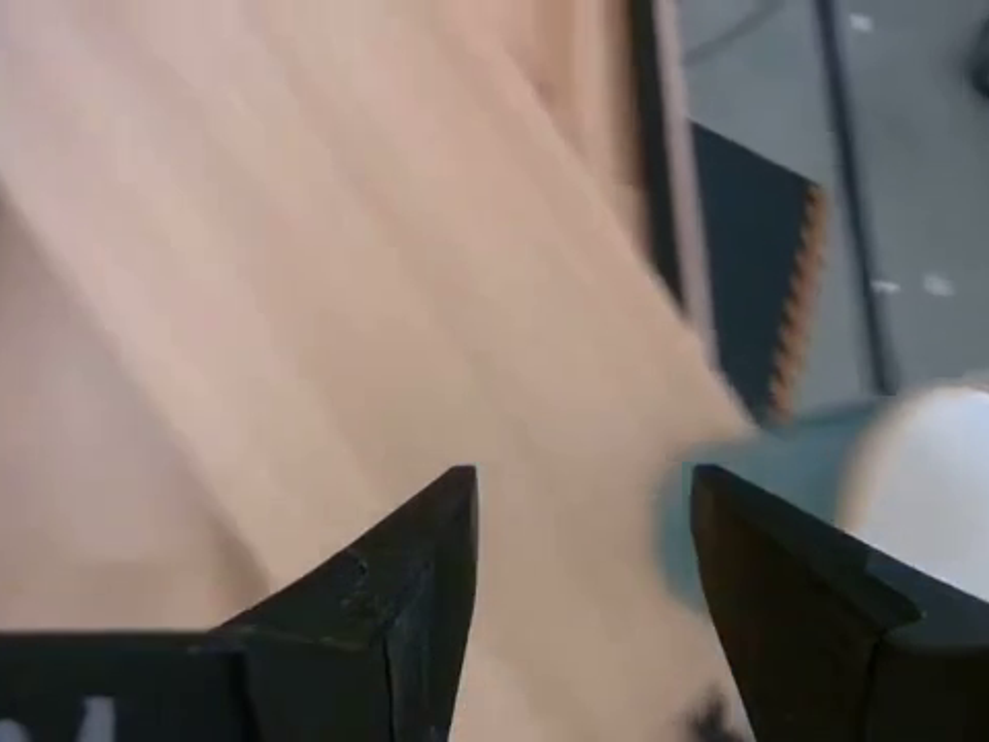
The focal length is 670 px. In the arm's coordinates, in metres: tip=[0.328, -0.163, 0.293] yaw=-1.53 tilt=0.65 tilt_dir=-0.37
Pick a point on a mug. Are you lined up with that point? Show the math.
Mug: pixel (965, 495)
Going straight down, the gripper lands at: (435, 513)
Gap right in the picture ≈ 0.142 m
Gap up in the picture ≈ 0.004 m
Picture right, in the arm's axes = (cos(yaw), sin(yaw)) = (cos(-1.53), sin(-1.53)) = (0.041, -0.999)
Picture up, in the arm's axes = (-sin(yaw), cos(yaw)) = (0.999, 0.041)
Move = gap right * picture right + gap up * picture up = 0.142 * (0.041, -0.999) + 0.004 * (0.999, 0.041) = (0.010, -0.142) m
Goal = tip + move = (0.328, -0.163) + (0.010, -0.142) = (0.338, -0.305) m
Length of the move = sqrt(0.010^2 + (-0.142)^2) = 0.142 m
Lined up (within 0.02 m)? 0.142 >= 0.02, so no
